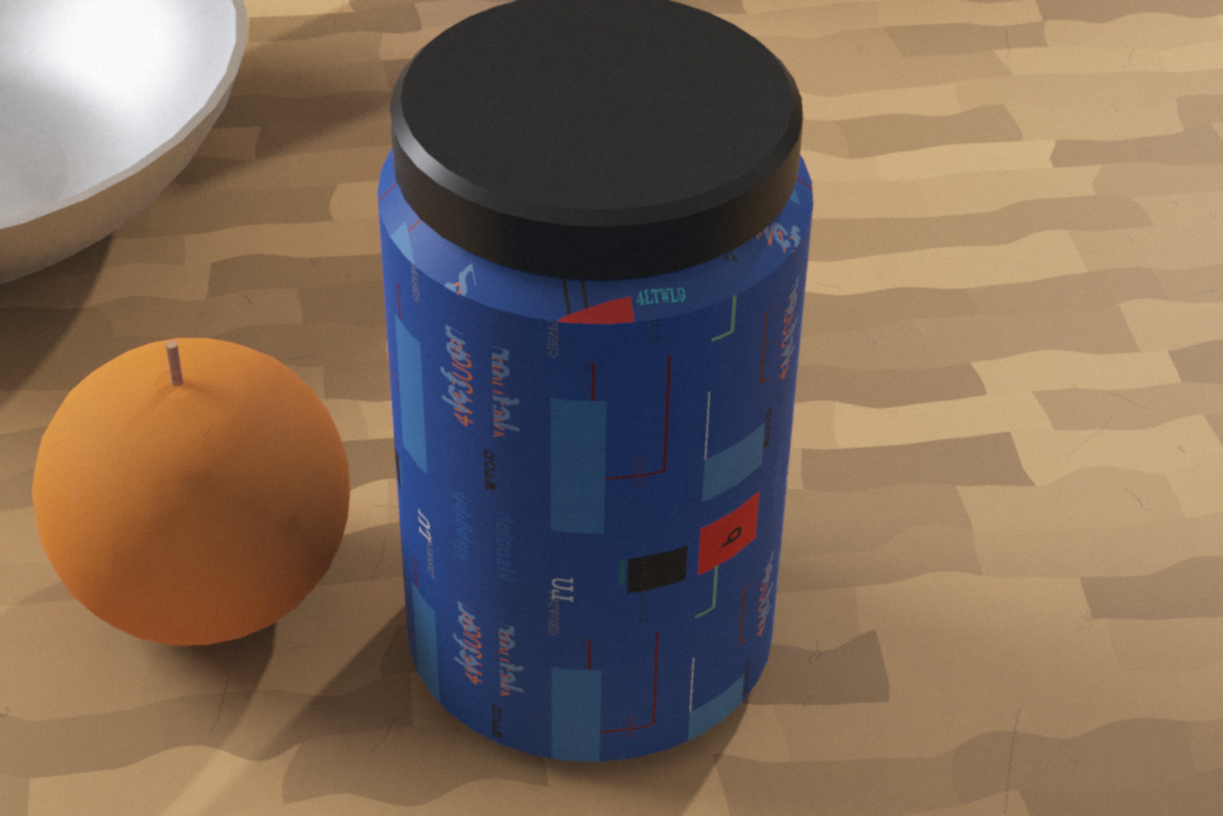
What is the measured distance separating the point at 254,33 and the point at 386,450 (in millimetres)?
192

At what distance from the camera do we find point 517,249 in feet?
1.20

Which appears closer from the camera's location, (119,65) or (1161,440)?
(1161,440)

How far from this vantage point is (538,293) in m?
0.37

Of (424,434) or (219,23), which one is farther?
(219,23)

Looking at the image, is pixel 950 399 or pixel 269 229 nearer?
pixel 950 399

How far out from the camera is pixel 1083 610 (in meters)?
0.49

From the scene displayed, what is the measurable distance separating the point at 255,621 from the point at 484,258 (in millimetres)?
121

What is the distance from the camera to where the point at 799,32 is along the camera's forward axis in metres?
0.67

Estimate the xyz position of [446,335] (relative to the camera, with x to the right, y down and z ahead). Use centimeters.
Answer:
(-2.9, -1.3, 38.4)

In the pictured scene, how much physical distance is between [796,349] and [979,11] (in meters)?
0.30

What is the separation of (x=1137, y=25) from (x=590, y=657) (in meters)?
0.34

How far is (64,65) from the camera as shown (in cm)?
62.7

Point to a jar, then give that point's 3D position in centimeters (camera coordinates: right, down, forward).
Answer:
(592, 366), at (-0.3, -0.7, 37.6)

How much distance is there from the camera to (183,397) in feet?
1.46

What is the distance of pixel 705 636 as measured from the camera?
43.1 cm

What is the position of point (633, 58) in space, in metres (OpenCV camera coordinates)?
(0.004, -0.063, 0.394)

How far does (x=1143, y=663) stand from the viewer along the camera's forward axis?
0.47m
